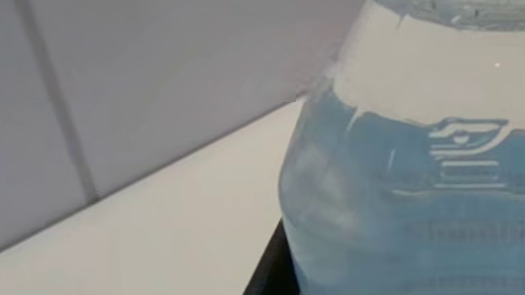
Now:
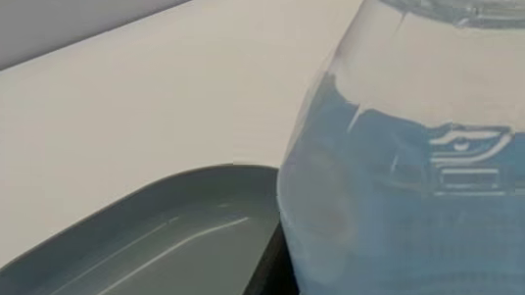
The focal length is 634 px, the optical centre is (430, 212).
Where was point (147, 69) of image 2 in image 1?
[225, 189]
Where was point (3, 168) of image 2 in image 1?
[129, 281]
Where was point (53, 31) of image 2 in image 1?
[149, 160]
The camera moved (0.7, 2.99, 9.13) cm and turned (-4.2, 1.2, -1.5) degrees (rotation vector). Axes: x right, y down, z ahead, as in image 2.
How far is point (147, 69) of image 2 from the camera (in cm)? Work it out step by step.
Same point in image 1: (225, 189)
Lens distortion: small
Without the rotation = (225, 189) rotated by (4.2, -1.2, 1.5) degrees = (210, 136)
Shift in y = 136 - 69 = 67 px
Pixels from centre = 136 - 212 = -76 px
Depth = (focal length × move down - pixels from centre × move ahead) / shift = (634 × 2.99 - (-76) × 9.13) / 67 = (1895.66 - (-693.88)) / 67 = 2589.54 / 67 = 38.6 cm
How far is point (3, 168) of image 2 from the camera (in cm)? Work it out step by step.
Same point in image 1: (129, 281)
Lens distortion: too large to triangulate
Estimated depth ≈ 30.0 cm
